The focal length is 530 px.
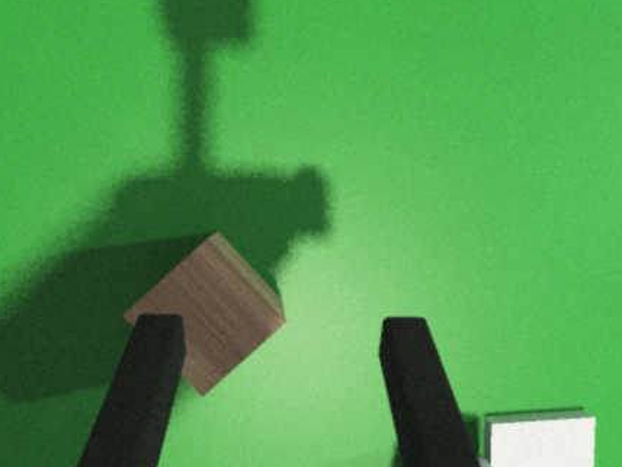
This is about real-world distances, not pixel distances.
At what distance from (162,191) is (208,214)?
2.5cm

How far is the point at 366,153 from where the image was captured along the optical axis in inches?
10.30

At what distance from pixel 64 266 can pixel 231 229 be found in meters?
0.08

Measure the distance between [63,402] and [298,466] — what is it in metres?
0.12

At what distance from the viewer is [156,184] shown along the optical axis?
253mm

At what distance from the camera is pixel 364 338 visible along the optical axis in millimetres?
267

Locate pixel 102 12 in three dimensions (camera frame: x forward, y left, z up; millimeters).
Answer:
(247, 96, 101)

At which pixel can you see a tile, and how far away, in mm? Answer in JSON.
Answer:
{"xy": [545, 460], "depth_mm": 269}

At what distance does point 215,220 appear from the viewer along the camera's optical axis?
0.26 meters

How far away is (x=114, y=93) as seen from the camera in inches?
9.82

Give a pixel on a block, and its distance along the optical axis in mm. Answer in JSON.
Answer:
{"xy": [215, 310], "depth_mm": 213}

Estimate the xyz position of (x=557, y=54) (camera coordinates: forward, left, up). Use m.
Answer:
(0.267, -0.120, 0.087)

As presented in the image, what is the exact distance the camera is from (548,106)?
0.881 feet

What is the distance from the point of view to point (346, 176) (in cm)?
26.1

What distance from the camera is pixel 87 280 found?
253 mm
